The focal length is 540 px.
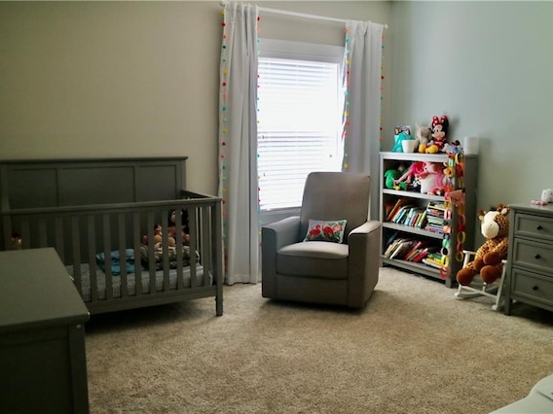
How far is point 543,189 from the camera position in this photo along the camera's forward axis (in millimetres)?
3917

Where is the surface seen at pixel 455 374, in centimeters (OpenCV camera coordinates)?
(91, 85, 275)

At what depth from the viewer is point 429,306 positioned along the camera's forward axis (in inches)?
151

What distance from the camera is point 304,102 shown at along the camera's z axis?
15.7 ft

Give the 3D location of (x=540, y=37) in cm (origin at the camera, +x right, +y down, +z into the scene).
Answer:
(190, -122, 387)

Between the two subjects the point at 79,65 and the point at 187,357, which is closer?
the point at 187,357

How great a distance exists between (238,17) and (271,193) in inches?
57.9

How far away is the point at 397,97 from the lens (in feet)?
16.9

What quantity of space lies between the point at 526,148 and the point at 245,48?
2.28m

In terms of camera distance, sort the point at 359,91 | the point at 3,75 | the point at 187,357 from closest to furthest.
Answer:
the point at 187,357, the point at 3,75, the point at 359,91

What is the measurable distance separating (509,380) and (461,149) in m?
2.15

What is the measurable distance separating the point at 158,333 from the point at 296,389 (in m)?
1.11

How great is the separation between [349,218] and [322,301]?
0.78 metres

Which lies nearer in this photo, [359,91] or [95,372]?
[95,372]

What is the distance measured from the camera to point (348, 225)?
4.20m

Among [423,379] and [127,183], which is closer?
[423,379]

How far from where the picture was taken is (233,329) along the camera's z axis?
11.2ft

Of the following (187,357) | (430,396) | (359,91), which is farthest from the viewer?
(359,91)

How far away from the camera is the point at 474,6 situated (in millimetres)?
4366

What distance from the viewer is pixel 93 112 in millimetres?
3929

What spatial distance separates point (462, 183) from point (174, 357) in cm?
261

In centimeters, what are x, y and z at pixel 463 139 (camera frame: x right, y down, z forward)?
(154, -56, 445)

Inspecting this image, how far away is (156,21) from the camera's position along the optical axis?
4088 millimetres
